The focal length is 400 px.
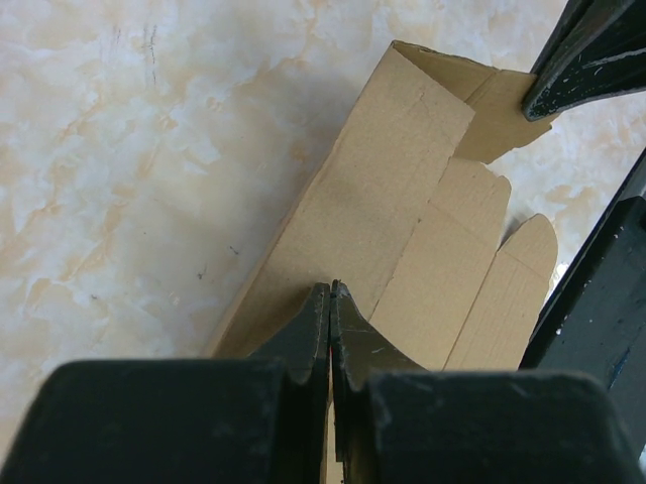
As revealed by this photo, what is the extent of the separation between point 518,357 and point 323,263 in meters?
0.20

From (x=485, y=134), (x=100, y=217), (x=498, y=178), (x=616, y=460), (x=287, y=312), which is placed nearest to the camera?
(x=616, y=460)

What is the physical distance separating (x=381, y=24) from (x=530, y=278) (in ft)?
0.70

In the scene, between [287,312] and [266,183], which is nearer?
[287,312]

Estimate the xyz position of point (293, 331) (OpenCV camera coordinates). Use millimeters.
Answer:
(-9, 22, 97)

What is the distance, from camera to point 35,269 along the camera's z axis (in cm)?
19.8

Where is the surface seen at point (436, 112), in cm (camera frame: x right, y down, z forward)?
(4.8, -5.8, 17.4)

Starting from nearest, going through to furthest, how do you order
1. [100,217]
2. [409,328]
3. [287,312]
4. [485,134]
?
[287,312], [100,217], [485,134], [409,328]

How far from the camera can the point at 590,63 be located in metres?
0.17

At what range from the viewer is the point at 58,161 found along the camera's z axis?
0.676 ft

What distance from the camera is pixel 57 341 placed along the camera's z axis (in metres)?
0.20

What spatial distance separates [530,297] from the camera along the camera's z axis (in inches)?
11.26

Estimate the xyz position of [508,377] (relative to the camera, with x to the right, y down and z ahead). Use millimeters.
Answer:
(15, 11, 33)

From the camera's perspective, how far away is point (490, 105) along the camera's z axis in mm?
201

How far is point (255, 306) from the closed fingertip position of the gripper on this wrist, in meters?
0.03

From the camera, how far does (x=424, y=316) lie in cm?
26.0

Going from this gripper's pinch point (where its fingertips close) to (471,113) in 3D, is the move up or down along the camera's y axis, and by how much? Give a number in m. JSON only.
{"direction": "up", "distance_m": 0.078}

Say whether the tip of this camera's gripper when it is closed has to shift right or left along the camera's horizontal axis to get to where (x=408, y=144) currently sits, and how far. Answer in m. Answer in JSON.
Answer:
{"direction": "right", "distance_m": 0.033}

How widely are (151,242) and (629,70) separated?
0.25 m

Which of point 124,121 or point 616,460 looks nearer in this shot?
point 616,460

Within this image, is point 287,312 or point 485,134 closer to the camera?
point 287,312

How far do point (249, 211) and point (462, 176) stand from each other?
0.493 feet

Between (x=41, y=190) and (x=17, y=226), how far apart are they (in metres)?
0.02

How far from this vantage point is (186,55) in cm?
23.3

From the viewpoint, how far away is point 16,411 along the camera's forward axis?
190 mm

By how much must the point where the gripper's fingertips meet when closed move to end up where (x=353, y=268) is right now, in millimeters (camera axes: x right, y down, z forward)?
(9, -9, 7)

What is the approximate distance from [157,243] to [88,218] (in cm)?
3.7
